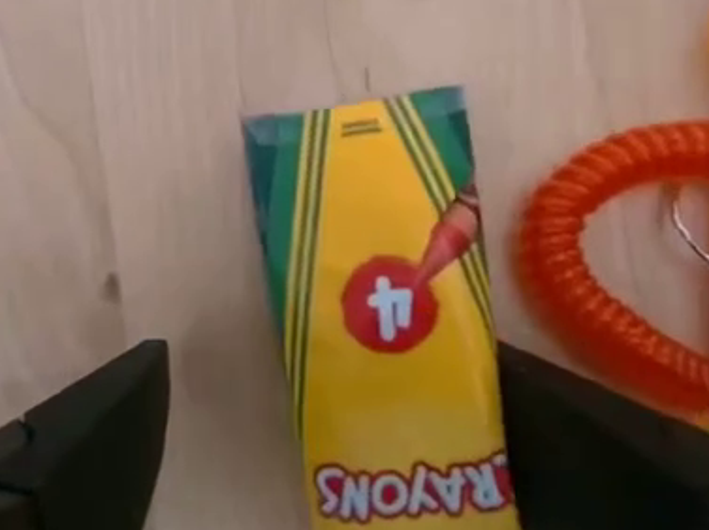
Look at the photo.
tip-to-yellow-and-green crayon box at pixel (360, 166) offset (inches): right: 0.1, up: 1.5 and back: 0.4
